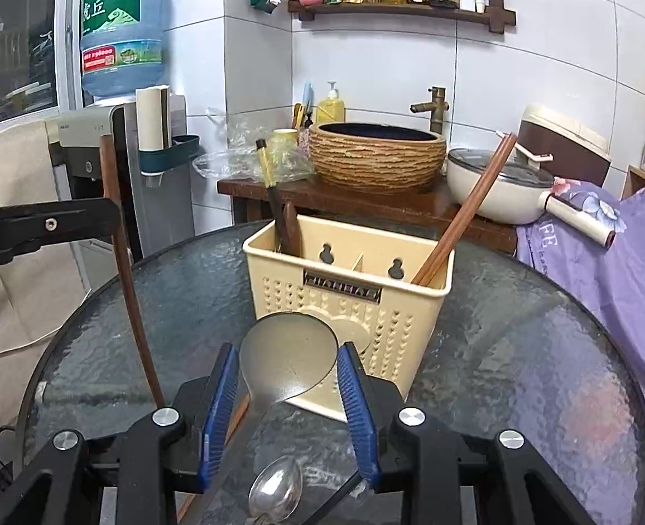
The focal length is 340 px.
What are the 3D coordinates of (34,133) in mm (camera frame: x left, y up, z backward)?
(872, 404, -721)

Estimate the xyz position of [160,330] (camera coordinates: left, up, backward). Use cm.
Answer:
(19.4, -8.3, -37.7)

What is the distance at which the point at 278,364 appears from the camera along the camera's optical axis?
12.2cm

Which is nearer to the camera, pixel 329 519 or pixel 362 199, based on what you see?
pixel 329 519

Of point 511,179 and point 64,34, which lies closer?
point 511,179

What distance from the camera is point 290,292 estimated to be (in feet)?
0.784

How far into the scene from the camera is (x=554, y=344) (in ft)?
1.225

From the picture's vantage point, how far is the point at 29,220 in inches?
3.51

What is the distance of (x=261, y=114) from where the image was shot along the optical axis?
1.036 m

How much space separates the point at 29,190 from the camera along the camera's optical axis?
75.4 cm

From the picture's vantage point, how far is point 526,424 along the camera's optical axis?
0.891 ft

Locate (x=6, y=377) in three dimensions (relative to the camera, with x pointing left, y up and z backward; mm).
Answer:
(1049, -396, -738)

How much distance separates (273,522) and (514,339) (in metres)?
0.352

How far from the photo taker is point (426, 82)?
3.263 feet

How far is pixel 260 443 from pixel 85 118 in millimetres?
919

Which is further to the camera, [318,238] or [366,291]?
[318,238]

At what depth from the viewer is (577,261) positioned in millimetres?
585

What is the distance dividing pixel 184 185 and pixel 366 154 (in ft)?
1.966

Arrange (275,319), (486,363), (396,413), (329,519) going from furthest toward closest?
1. (486,363)
2. (329,519)
3. (275,319)
4. (396,413)

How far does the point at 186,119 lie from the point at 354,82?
585mm

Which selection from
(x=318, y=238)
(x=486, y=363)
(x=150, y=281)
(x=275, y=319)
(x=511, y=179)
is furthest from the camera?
(x=511, y=179)

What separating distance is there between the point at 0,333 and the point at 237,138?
993mm

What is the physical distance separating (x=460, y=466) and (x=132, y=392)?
324mm
